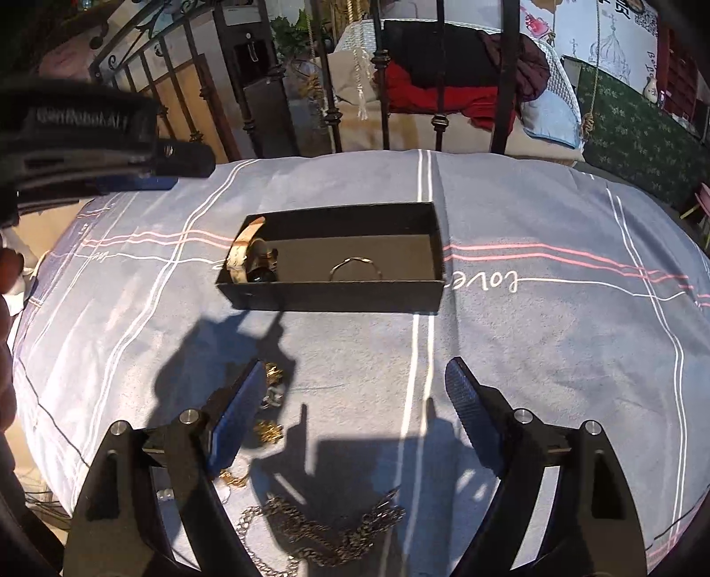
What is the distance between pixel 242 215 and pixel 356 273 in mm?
184

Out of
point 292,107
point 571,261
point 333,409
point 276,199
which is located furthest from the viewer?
point 292,107

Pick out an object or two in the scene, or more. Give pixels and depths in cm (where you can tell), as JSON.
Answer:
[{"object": "watch", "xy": [249, 258], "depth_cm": 23.1}, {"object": "thin silver bangle", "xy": [355, 269]}, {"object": "dark chain", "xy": [320, 528]}]

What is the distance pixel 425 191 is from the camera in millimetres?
320

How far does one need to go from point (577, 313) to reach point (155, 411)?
395 millimetres

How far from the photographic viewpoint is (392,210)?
25.6 cm

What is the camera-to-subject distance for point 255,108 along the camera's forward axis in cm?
93.8

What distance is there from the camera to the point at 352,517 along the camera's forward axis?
13.1cm

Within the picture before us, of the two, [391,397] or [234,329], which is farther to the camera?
[234,329]

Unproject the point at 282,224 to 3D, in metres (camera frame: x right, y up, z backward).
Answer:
(-0.077, 0.068, -0.284)

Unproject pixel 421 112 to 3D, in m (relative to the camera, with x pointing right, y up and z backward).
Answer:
(0.253, 0.655, -0.854)

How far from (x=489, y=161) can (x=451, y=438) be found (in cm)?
36.6

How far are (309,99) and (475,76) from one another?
1202mm

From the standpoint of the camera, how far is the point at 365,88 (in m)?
0.976

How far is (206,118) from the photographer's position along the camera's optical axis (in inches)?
22.62

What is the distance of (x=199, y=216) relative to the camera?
0.345 m

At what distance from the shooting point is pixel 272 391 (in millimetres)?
198

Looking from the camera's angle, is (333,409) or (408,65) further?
(408,65)
